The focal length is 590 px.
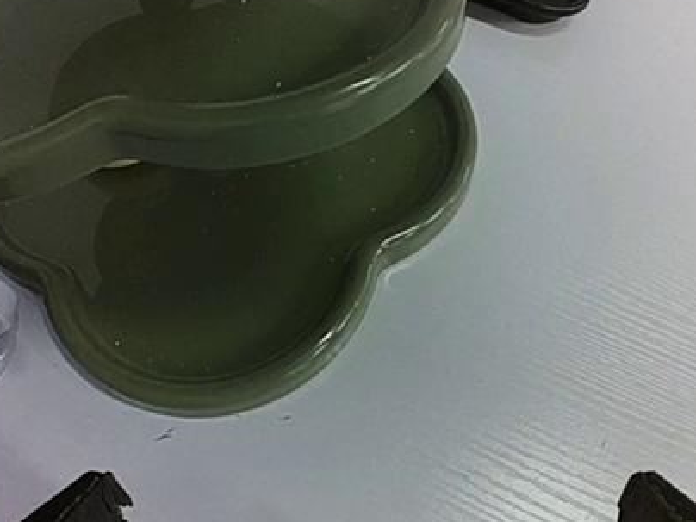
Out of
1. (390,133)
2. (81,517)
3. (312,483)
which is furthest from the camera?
(390,133)

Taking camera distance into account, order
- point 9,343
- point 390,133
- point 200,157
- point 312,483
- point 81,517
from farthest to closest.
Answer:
1. point 390,133
2. point 9,343
3. point 312,483
4. point 200,157
5. point 81,517

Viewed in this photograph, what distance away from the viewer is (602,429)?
0.782 feet

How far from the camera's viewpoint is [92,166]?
149 mm

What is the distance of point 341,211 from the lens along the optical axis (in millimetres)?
285

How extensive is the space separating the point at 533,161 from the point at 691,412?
158mm

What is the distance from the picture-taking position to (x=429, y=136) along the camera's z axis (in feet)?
1.006

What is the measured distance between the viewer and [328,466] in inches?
9.19

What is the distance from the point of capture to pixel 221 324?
10.08 inches

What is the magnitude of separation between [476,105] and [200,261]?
0.178 metres

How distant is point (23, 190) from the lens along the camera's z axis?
0.144m

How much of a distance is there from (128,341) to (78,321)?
0.088ft

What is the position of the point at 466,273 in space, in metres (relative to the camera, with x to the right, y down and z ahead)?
(0.056, 0.006, 0.275)

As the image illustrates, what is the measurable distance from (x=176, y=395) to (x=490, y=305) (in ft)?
0.479

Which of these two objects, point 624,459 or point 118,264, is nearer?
point 624,459

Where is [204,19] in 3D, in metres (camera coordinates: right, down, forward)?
(-0.046, -0.075, 0.170)

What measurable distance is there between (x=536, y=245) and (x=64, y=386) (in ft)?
0.778

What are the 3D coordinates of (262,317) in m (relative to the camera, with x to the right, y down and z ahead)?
(-0.038, 0.025, 0.257)

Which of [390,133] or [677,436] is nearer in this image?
[677,436]

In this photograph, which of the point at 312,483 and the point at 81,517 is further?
the point at 312,483

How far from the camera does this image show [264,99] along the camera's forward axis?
14.5cm

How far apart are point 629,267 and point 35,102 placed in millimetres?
273

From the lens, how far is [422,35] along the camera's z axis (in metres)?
0.156
